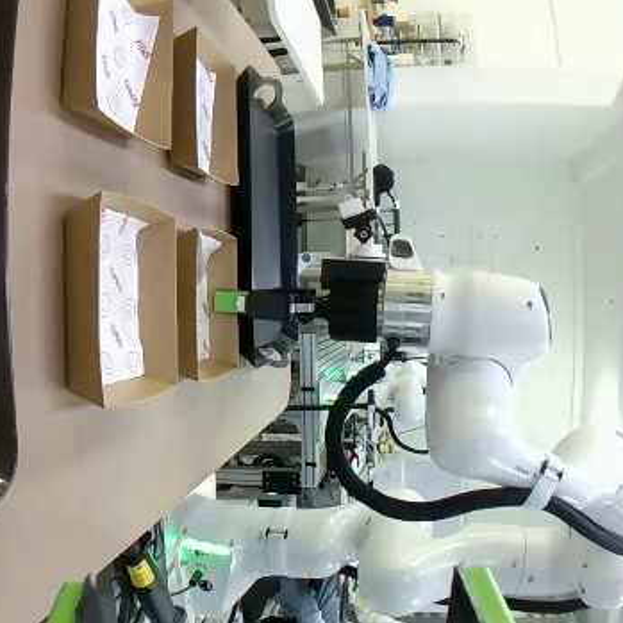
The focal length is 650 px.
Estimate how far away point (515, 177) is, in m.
4.585
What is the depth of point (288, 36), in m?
1.201
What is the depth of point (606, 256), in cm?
421.0
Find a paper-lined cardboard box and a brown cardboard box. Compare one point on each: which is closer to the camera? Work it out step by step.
Paper-lined cardboard box: pixel (204, 143), depth ≈ 63.0 cm
Brown cardboard box: pixel (156, 238), depth ≈ 52.3 cm
Compare the depths: 52.3 < 63.0
Closer to the camera: brown cardboard box
